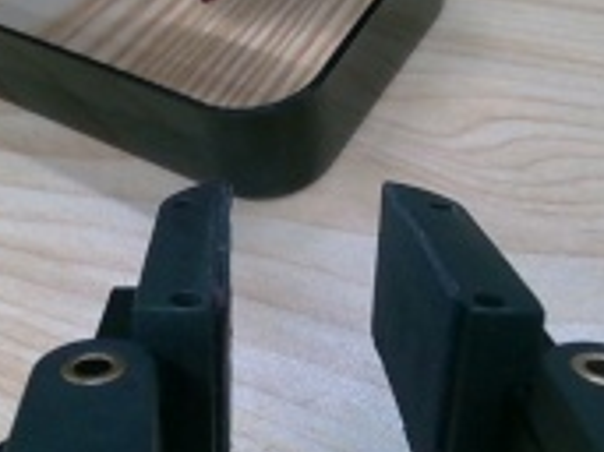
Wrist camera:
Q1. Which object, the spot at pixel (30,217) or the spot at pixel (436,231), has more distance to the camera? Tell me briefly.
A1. The spot at pixel (30,217).

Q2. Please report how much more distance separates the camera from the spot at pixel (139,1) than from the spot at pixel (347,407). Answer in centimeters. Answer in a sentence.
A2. It's 6.7 centimeters farther away.

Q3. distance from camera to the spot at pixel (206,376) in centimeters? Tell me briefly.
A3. Looks like 7.6 centimeters.

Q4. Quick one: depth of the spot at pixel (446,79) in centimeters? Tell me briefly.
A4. Maybe 19.7 centimeters.

